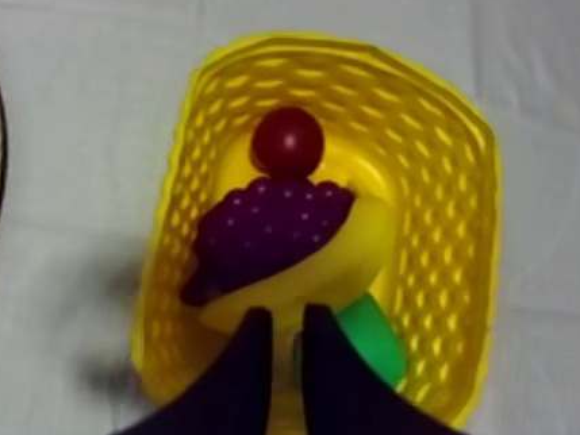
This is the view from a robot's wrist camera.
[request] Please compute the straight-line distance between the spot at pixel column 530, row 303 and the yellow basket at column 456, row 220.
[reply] 12.6 centimeters
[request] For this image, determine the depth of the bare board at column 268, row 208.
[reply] no bare board in this image
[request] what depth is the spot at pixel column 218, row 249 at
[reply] 29.7 centimeters
